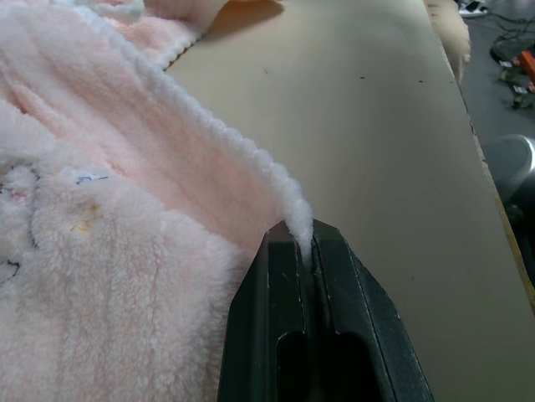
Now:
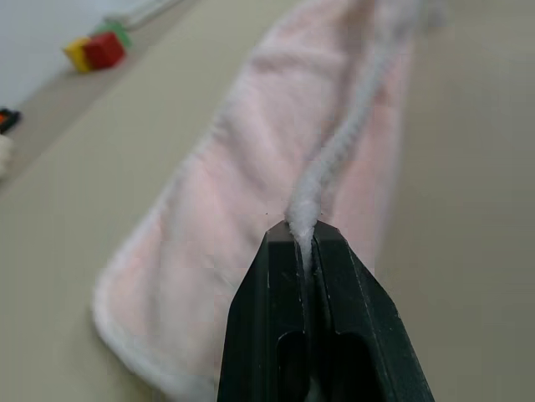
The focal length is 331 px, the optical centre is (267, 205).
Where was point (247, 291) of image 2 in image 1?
on the gripper
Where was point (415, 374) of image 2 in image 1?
on the gripper
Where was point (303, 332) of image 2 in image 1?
on the gripper
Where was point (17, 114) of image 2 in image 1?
out of view
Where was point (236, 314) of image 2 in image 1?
on the gripper
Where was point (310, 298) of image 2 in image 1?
on the gripper
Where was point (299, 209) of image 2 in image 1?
moved
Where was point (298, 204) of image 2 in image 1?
moved
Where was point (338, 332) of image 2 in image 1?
on the gripper
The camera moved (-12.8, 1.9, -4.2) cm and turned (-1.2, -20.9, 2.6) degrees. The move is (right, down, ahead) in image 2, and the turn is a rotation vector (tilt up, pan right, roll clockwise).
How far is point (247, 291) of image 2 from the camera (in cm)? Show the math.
Match in image 1: it moves with the camera, so can't triangulate
Depth: about 6.8 cm
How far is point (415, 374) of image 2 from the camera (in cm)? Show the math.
Match in image 1: it moves with the camera, so can't triangulate
Depth: about 5.5 cm
